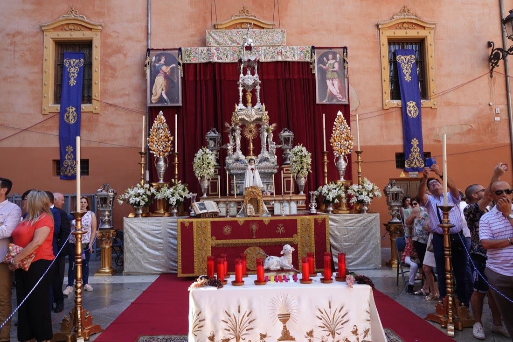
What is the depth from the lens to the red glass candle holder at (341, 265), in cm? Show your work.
Edges: (343, 252), (340, 281)
True size across the view ≈ 24.9 cm
Apparent size = √((343 - 340)² + (281 - 252)²) = 29 px
Focal length ≈ 390 px
Distance from the camera = focal length · true size / apparent size = 390 · 24.9 / 29 = 334.9 cm
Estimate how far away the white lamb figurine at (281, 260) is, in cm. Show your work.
Edges: (264, 260), (292, 260)
True size across the view ≈ 29.1 cm
Apparent size = 292 - 264 = 28 px
Distance from the camera = focal length · true size / apparent size = 390 · 29.1 / 28 = 405.3 cm
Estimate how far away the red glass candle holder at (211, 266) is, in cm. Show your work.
Edges: (210, 255), (210, 277)
True size across the view ≈ 19.6 cm
Apparent size = 277 - 255 = 22 px
Distance from the camera = focal length · true size / apparent size = 390 · 19.6 / 22 = 347.5 cm
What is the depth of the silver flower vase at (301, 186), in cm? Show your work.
Edges: (301, 175), (301, 194)
True size across the view ≈ 38.5 cm
Apparent size = 194 - 175 = 19 px
Distance from the camera = focal length · true size / apparent size = 390 · 38.5 / 19 = 790.3 cm
